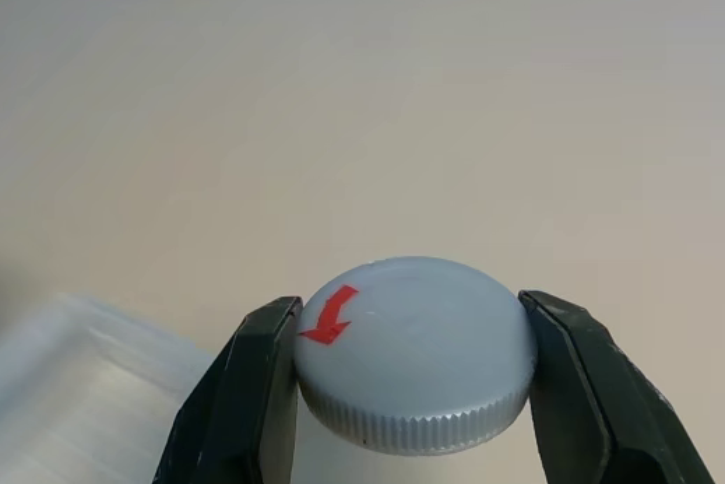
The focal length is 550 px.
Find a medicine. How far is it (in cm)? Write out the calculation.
Position in the image: (416, 347)
Endpoints: (295, 356), (535, 356)
Apparent size = 535 - 295 = 240 px
Real size ≈ 4.9 cm
Distance from the camera = focal length * real size / apparent size = 550 * 4.9 / 240 = 11.2 cm
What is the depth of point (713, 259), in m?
0.289
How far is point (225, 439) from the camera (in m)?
0.080
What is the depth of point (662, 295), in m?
0.277
